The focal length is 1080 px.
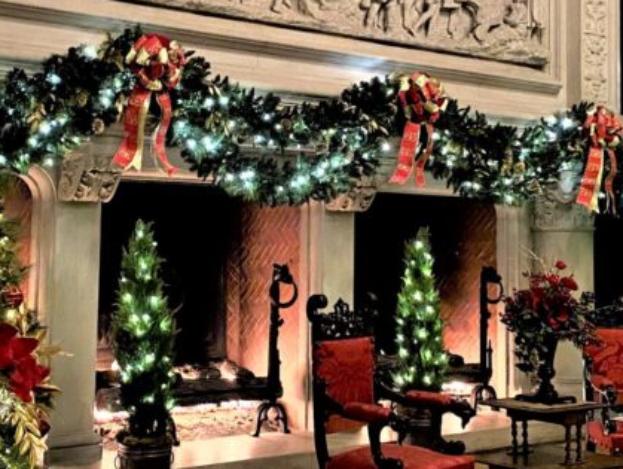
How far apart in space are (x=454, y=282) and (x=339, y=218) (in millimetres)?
2330

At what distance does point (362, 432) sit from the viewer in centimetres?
845

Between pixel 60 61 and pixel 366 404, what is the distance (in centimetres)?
266

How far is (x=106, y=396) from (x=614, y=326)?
3.76 metres

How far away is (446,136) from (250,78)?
1531 millimetres

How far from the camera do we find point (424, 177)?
28.8 ft

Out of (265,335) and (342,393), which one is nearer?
(342,393)

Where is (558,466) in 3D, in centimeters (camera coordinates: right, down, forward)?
(116, 108, 522)

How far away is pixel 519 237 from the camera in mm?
9366

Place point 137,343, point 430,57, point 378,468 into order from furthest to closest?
point 430,57 → point 137,343 → point 378,468

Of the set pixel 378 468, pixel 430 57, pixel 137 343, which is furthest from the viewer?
pixel 430 57

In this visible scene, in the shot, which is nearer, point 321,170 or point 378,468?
point 378,468

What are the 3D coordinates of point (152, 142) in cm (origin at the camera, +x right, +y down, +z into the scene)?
(-102, -59, 684)

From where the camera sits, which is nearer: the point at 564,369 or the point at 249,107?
the point at 249,107

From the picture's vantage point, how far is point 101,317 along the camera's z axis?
845cm

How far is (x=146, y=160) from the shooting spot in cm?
719

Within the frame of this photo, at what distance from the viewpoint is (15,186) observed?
6.84m

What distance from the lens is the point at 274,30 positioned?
7614mm

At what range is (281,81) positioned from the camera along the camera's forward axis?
7683mm

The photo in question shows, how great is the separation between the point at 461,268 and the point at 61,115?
493 centimetres

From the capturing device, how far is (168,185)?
8.40 meters

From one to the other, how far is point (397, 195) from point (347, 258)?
1.62m

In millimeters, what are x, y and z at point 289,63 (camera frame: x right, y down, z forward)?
(-162, -1243, 7763)
